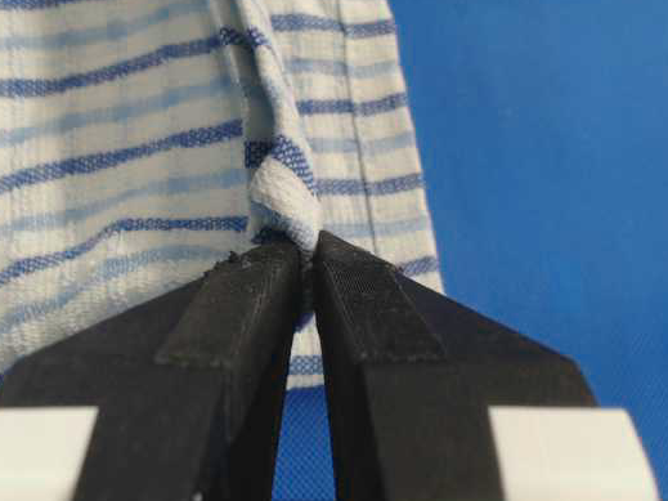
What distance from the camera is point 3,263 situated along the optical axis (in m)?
0.200

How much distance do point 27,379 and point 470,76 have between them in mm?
207

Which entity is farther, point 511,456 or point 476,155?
point 476,155

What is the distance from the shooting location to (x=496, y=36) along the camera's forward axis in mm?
274

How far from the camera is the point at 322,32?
0.243 m

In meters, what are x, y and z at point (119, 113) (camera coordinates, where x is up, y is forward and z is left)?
(0.036, 0.215, 0.057)

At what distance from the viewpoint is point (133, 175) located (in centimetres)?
21.0

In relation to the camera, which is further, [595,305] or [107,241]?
[595,305]

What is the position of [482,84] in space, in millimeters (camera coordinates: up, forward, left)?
(54, 266, -48)

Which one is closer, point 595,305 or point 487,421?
point 487,421

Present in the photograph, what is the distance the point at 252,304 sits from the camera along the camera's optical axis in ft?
0.377

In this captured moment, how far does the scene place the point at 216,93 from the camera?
0.670 feet

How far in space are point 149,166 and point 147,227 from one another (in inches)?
0.66

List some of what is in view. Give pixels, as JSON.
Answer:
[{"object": "fabric", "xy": [283, 186]}]

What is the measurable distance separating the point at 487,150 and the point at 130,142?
0.364 ft

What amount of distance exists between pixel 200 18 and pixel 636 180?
0.148 m

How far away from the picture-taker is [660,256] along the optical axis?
25.7cm

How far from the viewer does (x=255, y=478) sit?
121 mm
